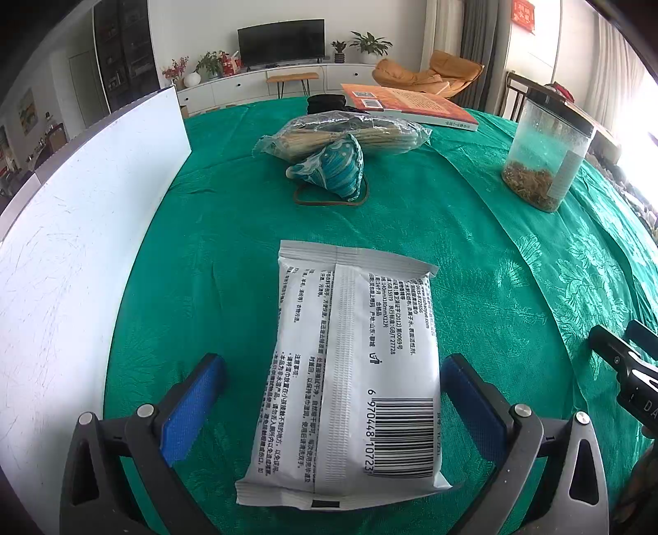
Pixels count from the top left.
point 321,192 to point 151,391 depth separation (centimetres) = 9
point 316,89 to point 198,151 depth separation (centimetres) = 178
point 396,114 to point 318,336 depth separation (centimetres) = 19
